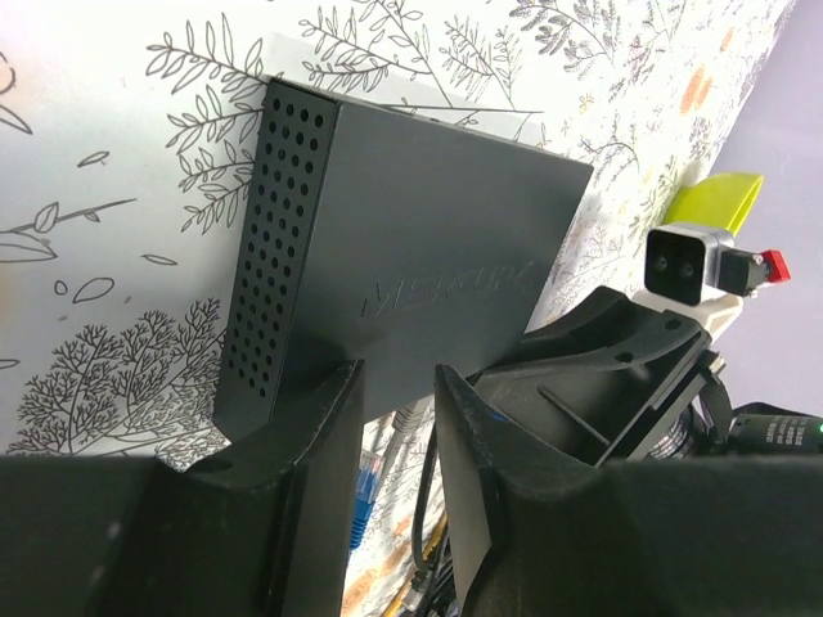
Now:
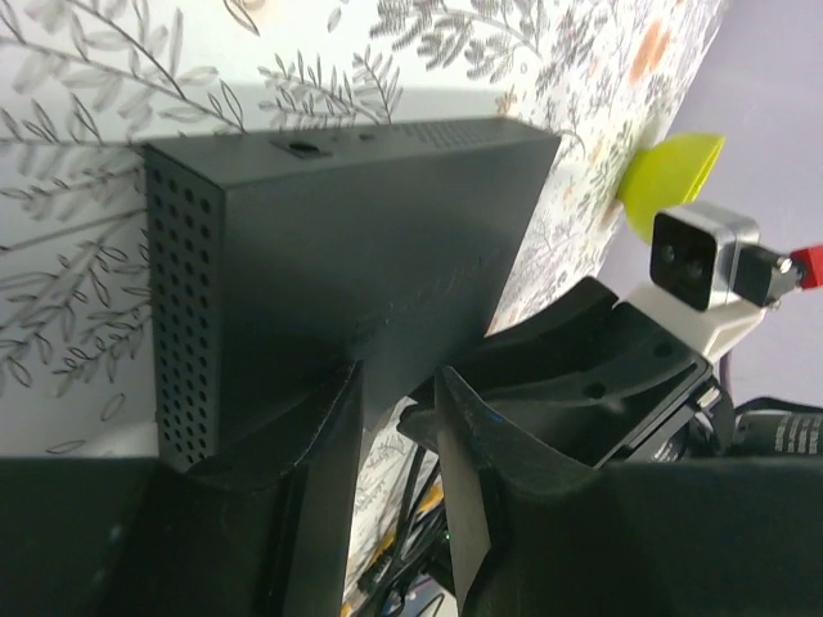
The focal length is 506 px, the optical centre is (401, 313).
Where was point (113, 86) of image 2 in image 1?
[371, 8]
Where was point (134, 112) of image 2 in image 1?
[376, 29]
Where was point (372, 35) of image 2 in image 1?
[510, 15]
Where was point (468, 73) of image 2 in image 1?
[565, 66]
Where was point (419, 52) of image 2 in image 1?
[536, 38]
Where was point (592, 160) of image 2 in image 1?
[643, 182]
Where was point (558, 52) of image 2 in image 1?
[627, 68]
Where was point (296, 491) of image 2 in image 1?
on the gripper
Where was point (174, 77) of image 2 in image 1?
[401, 12]
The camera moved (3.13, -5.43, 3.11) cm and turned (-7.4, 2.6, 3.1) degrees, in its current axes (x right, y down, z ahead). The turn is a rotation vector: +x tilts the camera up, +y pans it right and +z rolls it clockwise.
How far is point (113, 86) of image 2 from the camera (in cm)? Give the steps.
Match in image 1: (371, 8)
Lens distortion: small
Without the rotation = (371, 8) rotated by (7.4, -2.6, -3.1) degrees = (324, -88)
Shift in x = 324 - 113 = 211 px
Pixels from centre = 324 - 401 = -77 px
Depth = (focal length * move right - pixels from centre * move ahead) / shift = (506 * 3.13 - (-77) * 3.11) / 211 = (1583.78 - (-239.47)) / 211 = 1823.25 / 211 = 8.6 cm
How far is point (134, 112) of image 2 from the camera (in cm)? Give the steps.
Match in image 1: (376, 29)
Lens distortion: small
Without the rotation = (376, 29) rotated by (7.4, -2.6, -3.1) degrees = (331, -63)
Shift in x = 331 - 134 = 197 px
Pixels from centre = 331 - 401 = -70 px
Depth = (focal length * move right - pixels from centre * move ahead) / shift = (506 * 3.13 - (-70) * 3.11) / 197 = (1583.78 - (-217.7)) / 197 = 1801.48 / 197 = 9.1 cm
